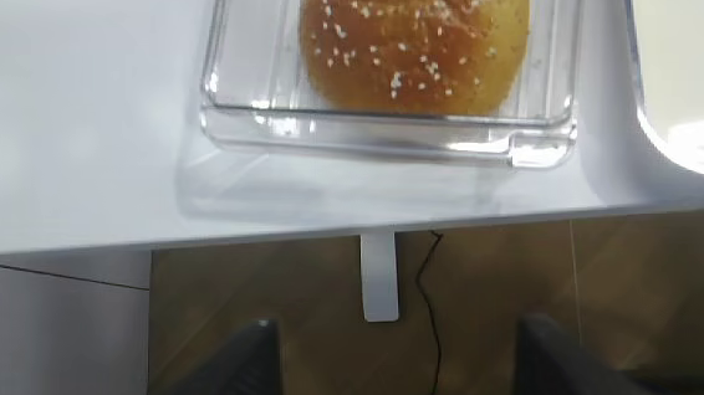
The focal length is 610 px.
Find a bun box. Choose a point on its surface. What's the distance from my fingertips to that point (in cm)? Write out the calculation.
Where the fingertips would meet: pixel (394, 387), depth ~ 12.1 cm
Bun box: pixel (388, 117), depth ~ 21.5 cm
Forward = object depth - fingertip depth = 21.5 - 12.1 = 9.4 cm
Right of the fingertips ~ -0.1 cm
Down from the fingertips ~ -7.4 cm
Straight-line distance = sqrt(forward**2 + right**2 + down**2) = sqrt(9.4**2 + (-0.1)**2 + (-7.4)**2) = 12.0 cm
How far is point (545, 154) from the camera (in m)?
0.216
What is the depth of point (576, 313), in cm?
105.1
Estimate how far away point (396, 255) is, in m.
1.127
